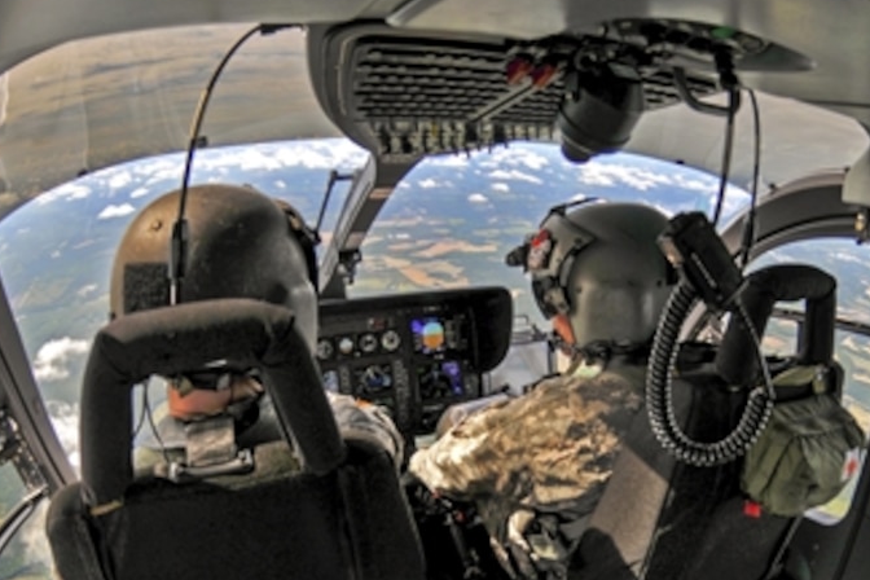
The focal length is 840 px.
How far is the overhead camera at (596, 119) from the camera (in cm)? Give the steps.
Edge pixels: (589, 65), (589, 161)
True span: about 25.5 cm
Span in the image = 161 - 65 = 96 px
Depth = focal length * true span / span in the image = 840 * 25.5 / 96 = 223.1 cm
